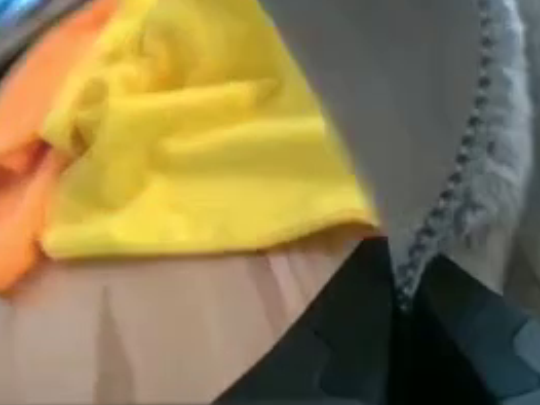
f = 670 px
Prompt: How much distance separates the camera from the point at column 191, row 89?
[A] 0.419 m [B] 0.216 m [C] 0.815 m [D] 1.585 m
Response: A

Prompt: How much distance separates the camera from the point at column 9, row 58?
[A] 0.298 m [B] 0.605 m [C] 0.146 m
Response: B

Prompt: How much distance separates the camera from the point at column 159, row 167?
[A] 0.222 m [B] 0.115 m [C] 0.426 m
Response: C

